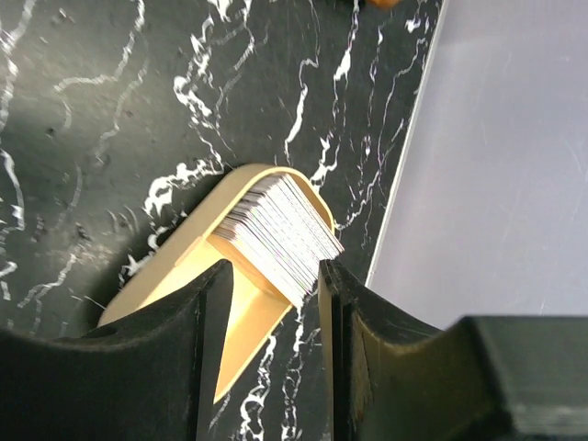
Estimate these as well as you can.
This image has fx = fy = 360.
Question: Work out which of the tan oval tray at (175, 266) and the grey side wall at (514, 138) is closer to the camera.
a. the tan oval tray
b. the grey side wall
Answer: a. the tan oval tray

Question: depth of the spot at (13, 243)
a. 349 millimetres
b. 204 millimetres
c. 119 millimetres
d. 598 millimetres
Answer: b. 204 millimetres

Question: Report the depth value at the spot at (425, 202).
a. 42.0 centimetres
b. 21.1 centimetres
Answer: a. 42.0 centimetres

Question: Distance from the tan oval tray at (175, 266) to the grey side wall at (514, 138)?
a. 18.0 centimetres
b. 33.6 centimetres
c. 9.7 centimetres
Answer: b. 33.6 centimetres

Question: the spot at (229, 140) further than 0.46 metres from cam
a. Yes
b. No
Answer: b. No

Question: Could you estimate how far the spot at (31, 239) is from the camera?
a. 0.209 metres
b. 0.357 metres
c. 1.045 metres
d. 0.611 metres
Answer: a. 0.209 metres

